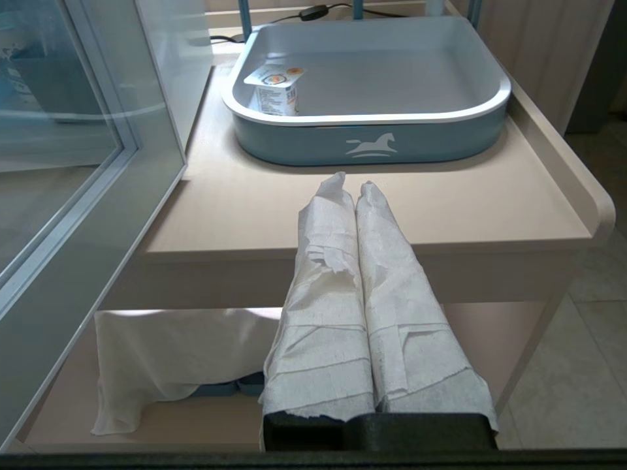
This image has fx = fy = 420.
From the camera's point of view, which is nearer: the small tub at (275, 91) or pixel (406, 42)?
The small tub at (275, 91)
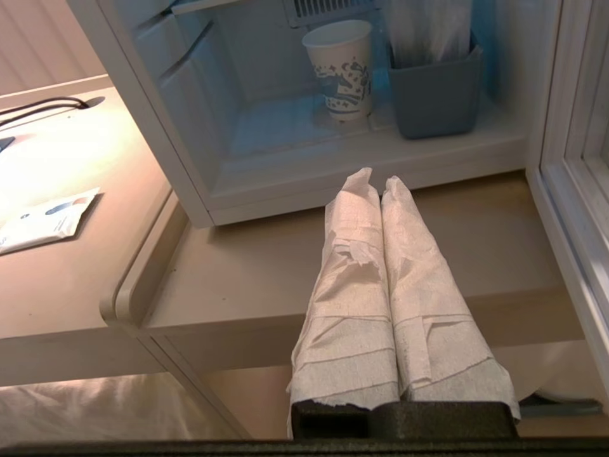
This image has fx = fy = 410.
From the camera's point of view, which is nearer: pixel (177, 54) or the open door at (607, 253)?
The open door at (607, 253)
